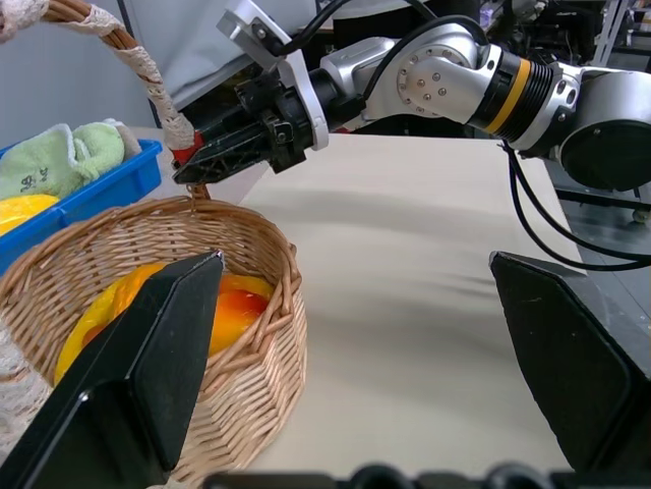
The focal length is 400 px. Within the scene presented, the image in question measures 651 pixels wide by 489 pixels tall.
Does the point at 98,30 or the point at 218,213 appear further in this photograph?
the point at 218,213

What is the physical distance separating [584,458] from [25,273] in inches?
12.56

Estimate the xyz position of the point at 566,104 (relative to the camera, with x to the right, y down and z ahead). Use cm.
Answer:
(16.4, -9.7, 26.9)

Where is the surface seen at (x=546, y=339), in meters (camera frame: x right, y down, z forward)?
(0.043, 0.018, 0.077)

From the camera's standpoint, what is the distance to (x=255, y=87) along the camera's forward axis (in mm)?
280

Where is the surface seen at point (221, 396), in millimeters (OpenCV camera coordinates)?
(-53, 78, 207)

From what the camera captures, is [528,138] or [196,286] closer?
[196,286]

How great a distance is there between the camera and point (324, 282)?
0.386m

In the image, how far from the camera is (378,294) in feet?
1.205

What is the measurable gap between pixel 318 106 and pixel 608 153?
7.80 inches

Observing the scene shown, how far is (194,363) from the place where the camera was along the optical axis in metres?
0.080

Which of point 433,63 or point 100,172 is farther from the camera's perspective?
point 100,172

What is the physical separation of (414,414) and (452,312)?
0.104 metres

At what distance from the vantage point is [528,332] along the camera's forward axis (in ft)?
0.273

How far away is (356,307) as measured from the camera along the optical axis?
356 mm

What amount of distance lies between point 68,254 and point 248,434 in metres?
0.189

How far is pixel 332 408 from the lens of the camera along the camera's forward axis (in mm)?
280

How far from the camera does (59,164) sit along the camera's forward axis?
0.497 meters

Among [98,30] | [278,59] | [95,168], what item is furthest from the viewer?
[95,168]

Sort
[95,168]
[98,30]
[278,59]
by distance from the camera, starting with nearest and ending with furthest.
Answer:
1. [98,30]
2. [278,59]
3. [95,168]

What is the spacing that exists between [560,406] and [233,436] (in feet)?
0.655

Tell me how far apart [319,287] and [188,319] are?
1.001 ft

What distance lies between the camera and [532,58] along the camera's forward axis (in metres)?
0.287
